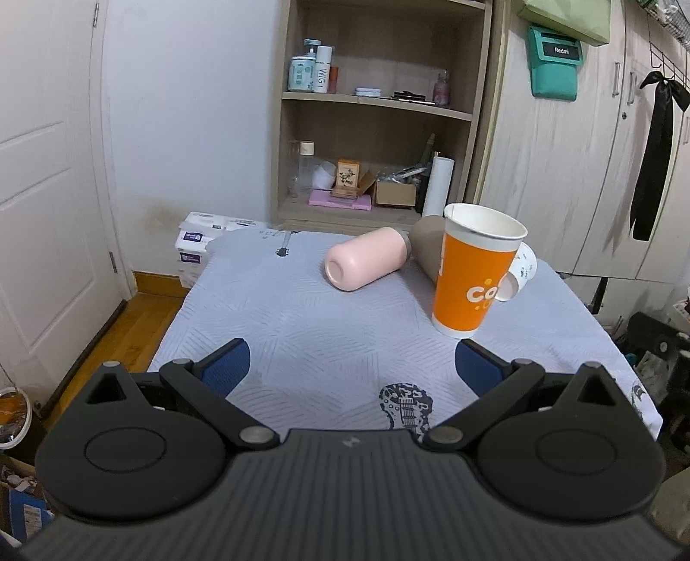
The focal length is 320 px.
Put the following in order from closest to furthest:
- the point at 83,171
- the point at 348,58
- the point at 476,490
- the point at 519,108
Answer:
the point at 476,490
the point at 519,108
the point at 348,58
the point at 83,171

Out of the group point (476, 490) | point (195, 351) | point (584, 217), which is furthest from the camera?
point (584, 217)

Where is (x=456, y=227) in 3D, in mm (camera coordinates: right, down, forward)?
(100, -37, 288)

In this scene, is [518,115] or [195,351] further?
[518,115]

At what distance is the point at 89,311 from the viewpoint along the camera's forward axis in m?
1.050

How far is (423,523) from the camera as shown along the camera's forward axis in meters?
0.037

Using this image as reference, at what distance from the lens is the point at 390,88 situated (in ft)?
2.915

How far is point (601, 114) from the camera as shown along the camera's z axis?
22.25 inches

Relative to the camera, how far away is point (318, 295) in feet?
1.270

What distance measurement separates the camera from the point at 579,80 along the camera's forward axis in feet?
1.747

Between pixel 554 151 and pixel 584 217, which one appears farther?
pixel 584 217

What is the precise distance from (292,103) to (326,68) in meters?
0.145

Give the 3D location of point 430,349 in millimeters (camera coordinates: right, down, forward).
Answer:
(87, 87, 327)

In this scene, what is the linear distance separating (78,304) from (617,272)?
2044 mm

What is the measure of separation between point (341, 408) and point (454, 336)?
0.162 meters

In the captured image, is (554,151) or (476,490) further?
(554,151)

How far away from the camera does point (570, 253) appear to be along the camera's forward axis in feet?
2.543

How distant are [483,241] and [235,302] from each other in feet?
0.901

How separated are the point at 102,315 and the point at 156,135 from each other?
0.839 meters

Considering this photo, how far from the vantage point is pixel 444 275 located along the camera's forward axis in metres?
0.322

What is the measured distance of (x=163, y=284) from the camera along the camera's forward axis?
1.375 meters

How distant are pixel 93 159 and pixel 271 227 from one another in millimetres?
908

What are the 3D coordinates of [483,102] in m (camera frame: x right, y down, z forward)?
(0.323, -0.395, 0.653)
